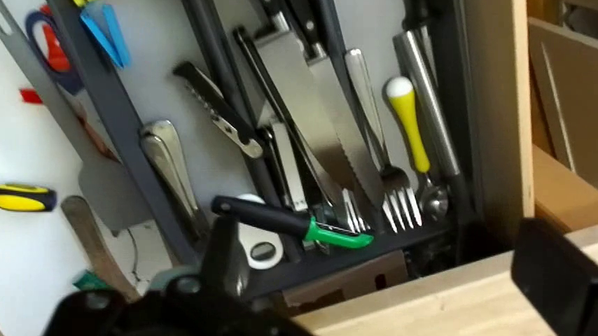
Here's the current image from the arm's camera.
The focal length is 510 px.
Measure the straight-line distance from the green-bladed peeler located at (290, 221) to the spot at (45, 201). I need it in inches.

Looks like 10.1 inches.

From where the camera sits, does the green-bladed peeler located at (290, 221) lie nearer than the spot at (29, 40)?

no

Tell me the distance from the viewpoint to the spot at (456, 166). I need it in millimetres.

That's 540 millimetres.

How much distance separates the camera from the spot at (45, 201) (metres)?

Maybe 0.518 metres.

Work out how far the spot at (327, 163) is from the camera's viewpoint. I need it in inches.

The camera is 21.8 inches from the spot at (327, 163).

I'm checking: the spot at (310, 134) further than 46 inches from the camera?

no

